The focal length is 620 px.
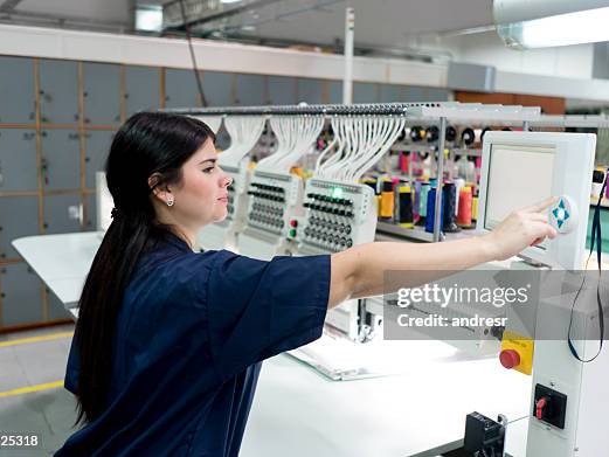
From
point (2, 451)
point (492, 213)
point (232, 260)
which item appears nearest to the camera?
point (232, 260)

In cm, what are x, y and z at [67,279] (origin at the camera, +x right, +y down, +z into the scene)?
(-115, 25, 304)

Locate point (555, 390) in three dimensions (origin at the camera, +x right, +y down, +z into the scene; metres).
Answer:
(0.52, 0.34, 1.27)

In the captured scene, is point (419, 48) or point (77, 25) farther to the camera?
point (419, 48)

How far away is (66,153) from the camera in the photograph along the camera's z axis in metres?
5.06

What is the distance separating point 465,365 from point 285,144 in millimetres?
1257

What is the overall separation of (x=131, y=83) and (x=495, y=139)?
14.4 ft

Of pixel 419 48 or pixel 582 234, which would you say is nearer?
pixel 582 234

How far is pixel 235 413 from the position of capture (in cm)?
120

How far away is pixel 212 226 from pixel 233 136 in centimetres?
58

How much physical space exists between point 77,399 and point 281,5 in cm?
622

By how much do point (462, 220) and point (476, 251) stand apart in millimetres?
1389

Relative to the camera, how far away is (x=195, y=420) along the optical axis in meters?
1.09

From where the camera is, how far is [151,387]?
1.08 meters

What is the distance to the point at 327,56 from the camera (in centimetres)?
614

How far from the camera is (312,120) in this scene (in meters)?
2.59

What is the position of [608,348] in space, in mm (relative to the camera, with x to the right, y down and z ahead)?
(625, 248, 1258)

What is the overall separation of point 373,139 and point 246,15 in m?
5.42

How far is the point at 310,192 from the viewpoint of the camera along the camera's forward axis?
226 cm

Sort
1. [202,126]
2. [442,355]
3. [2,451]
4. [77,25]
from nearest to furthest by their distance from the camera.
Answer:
1. [202,126]
2. [442,355]
3. [2,451]
4. [77,25]

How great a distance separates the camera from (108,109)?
5.18 metres

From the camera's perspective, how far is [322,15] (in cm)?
756

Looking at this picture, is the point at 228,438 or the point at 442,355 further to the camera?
the point at 442,355
